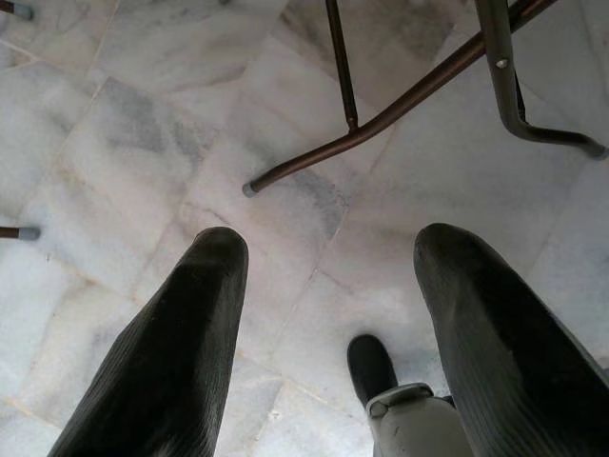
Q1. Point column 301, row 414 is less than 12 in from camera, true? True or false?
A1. false

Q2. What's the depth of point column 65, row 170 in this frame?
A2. 752 mm, roughly.

